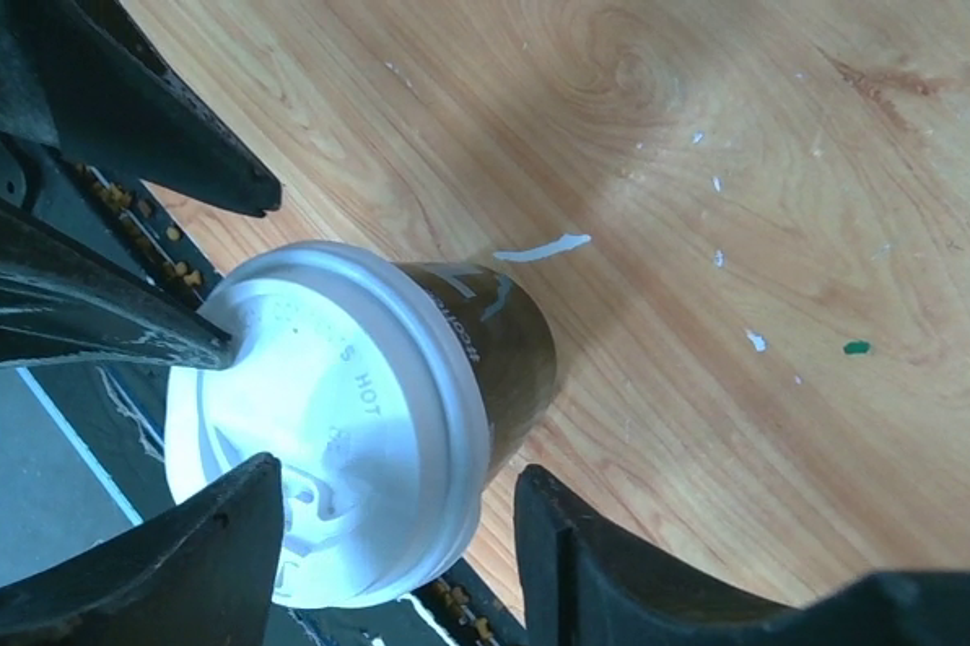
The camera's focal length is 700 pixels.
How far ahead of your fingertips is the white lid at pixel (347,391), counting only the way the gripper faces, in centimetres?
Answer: 1.4cm
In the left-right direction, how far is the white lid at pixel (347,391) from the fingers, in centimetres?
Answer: left: 1.1cm
